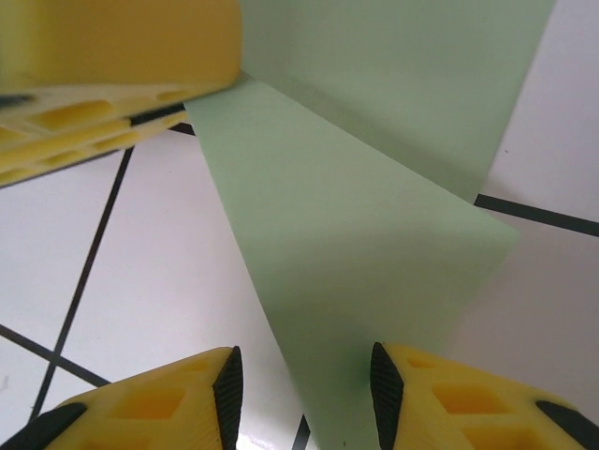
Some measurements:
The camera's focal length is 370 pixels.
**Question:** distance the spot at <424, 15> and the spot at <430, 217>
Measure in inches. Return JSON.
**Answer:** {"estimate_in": 2.8}

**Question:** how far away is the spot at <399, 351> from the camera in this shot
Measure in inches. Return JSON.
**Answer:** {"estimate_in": 3.3}

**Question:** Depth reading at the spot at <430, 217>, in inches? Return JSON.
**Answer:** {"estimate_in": 4.3}

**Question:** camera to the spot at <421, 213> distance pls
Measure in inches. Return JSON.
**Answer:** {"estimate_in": 4.3}

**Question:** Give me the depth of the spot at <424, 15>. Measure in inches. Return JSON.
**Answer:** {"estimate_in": 4.9}

